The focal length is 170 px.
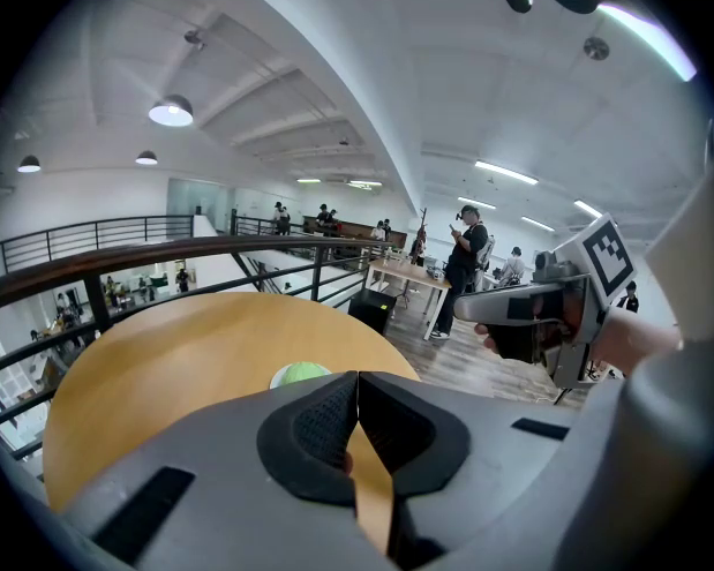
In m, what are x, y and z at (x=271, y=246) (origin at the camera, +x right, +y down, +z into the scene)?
(-0.499, -0.231, 0.947)

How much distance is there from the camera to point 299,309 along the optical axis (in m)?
0.702

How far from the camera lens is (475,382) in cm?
153.4

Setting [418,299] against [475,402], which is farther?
[418,299]

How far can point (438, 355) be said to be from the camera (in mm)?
1927

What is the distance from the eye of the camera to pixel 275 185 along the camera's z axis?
20.680 ft

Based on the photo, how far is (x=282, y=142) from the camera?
4.276m

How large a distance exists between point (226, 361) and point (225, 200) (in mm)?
6832

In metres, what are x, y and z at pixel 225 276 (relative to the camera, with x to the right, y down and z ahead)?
(-2.810, -0.200, 3.205)

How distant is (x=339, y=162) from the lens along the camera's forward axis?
17.769ft

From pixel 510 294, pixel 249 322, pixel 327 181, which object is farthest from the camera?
pixel 327 181

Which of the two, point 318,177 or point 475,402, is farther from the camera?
point 318,177

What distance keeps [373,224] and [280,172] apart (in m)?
4.576

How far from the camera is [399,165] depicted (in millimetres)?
2471

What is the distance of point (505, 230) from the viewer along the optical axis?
5.129 meters

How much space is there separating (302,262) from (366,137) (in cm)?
343.1

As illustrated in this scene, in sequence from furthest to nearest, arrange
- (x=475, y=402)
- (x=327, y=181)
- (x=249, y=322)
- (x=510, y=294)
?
1. (x=327, y=181)
2. (x=249, y=322)
3. (x=510, y=294)
4. (x=475, y=402)

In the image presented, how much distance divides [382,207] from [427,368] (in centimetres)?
583.1

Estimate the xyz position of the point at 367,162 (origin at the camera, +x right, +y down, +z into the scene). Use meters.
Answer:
(0.348, -4.096, 5.062)

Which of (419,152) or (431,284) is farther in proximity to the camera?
(419,152)

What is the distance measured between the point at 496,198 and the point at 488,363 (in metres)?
6.056

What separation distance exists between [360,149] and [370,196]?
198.3cm

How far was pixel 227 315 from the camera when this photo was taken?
54.0 centimetres
